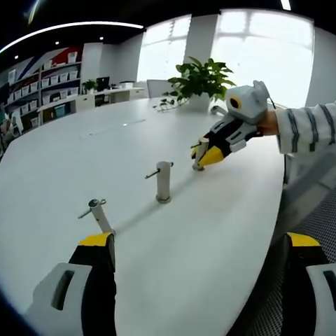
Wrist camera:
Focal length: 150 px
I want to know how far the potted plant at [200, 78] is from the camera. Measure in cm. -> 75.1 cm
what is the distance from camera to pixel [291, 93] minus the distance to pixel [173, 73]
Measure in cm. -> -147.3 cm
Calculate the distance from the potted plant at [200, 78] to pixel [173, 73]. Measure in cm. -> 268.2 cm
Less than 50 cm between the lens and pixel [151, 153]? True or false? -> True
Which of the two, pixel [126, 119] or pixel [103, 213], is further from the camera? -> Pixel [126, 119]
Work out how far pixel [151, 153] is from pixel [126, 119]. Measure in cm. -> 36.0 cm
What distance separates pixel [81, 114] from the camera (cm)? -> 78.4 cm
